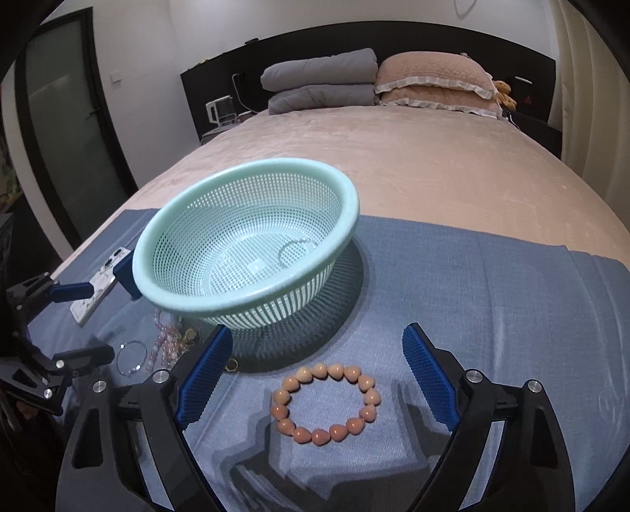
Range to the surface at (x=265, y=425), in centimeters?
It's about 14.1 centimeters away.

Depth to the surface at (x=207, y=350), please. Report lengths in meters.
Around 0.088 meters.

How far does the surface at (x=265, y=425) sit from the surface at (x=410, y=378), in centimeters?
Approximately 10.9 centimeters.

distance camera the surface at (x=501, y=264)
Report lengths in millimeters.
201 millimeters.

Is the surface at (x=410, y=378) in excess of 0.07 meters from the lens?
Yep

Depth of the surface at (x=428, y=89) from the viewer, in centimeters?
Approximately 90.1 centimeters.

